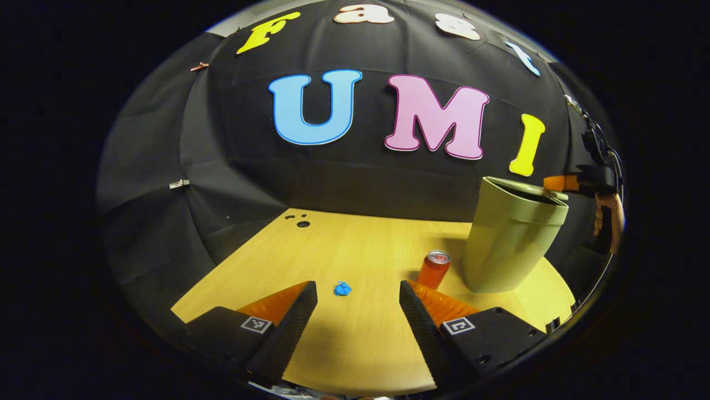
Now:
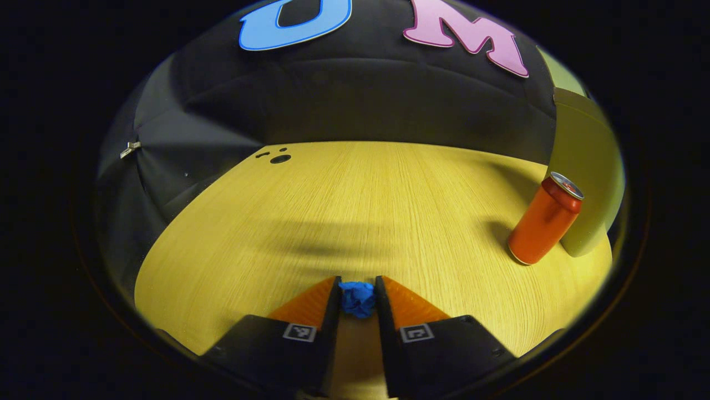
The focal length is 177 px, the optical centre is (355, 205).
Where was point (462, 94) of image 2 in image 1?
[422, 186]
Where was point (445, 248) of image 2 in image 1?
[379, 279]
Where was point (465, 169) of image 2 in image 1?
[416, 238]
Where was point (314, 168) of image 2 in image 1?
[325, 235]
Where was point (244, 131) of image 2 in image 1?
[275, 195]
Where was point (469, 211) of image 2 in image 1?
[402, 265]
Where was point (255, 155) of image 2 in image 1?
[284, 216]
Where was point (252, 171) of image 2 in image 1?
[284, 230]
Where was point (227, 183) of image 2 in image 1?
[270, 235]
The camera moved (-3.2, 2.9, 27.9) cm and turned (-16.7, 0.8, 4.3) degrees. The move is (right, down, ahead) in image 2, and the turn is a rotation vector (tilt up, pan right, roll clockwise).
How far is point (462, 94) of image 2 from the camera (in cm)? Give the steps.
Match in image 1: (422, 186)
Lens distortion: too large to triangulate
Depth ≈ 28.0 cm
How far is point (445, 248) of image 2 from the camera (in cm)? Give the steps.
Match in image 1: (379, 279)
Lens distortion: too large to triangulate
Depth ≈ 17.0 cm
